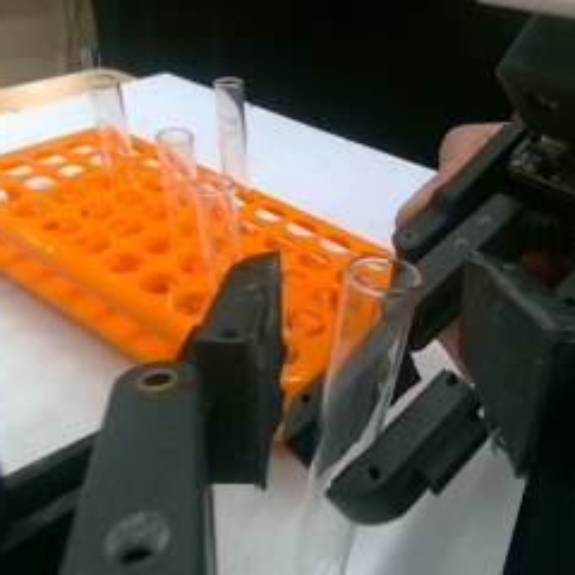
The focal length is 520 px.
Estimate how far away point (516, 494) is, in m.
0.24
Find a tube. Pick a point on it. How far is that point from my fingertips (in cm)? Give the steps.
Where the fingertips would meet: at (364, 322), depth ≈ 11.4 cm
Tube: at (389, 295), depth ≈ 10.4 cm
Ahead = object depth - fingertip depth = 10.4 - 11.4 = -1.0 cm
Right of the fingertips ≈ 0.4 cm
Down from the fingertips ≈ -0.6 cm
Straight-line distance = sqrt(ahead^2 + right^2 + down^2) = sqrt((-1.0)^2 + 0.4^2 + (-0.6)^2) = 1.2 cm
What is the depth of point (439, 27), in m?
1.00
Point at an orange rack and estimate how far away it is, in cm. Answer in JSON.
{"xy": [65, 224], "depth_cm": 27.0}
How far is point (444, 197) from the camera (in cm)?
15.0
